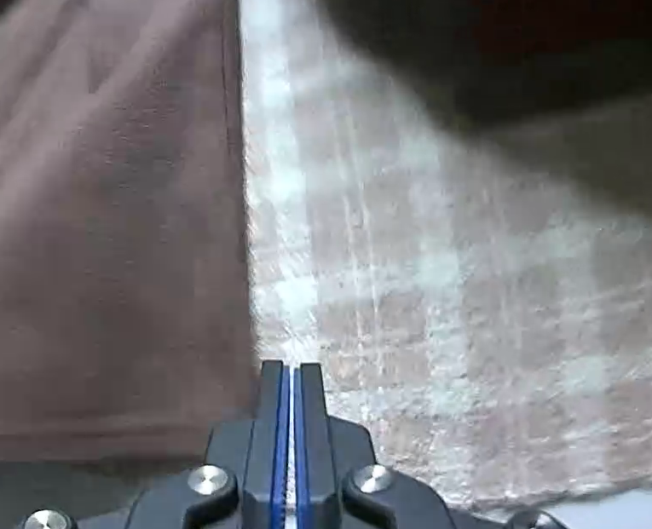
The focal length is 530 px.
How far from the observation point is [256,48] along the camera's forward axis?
8.70 inches

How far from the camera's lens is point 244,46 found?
0.224 m

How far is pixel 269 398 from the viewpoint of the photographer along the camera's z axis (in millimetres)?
111

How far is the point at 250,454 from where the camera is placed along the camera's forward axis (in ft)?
0.298

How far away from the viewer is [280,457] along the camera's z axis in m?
0.092
